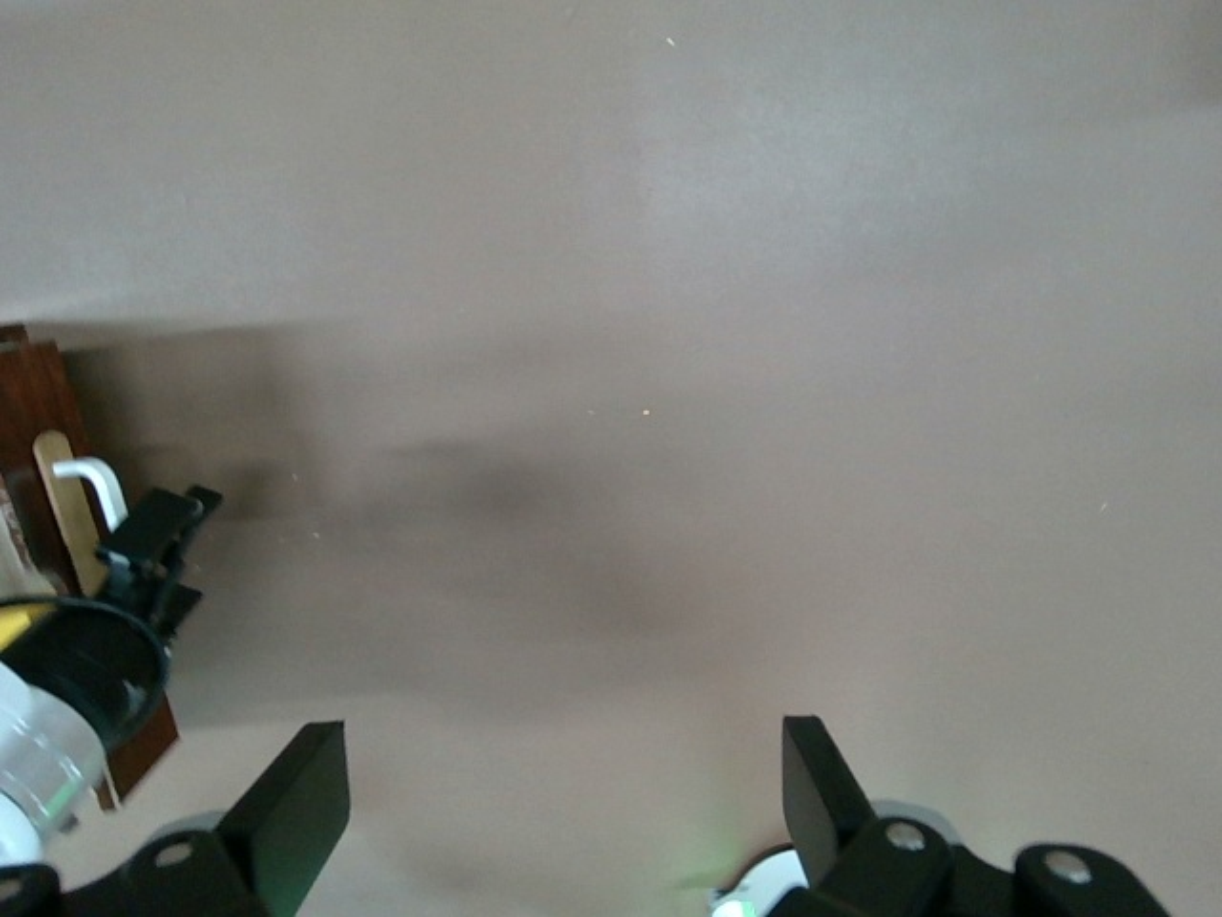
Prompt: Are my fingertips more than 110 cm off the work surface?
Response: no

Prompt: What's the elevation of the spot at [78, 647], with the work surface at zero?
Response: 25.1 cm

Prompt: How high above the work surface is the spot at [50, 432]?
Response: 15.4 cm

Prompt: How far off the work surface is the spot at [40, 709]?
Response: 28.7 cm

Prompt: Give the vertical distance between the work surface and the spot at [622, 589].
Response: 0.0 cm

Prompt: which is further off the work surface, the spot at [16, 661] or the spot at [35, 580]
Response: the spot at [16, 661]

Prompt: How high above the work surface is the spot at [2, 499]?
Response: 20.5 cm

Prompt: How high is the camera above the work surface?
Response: 59.9 cm

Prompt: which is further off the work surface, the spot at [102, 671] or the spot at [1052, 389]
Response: the spot at [102, 671]

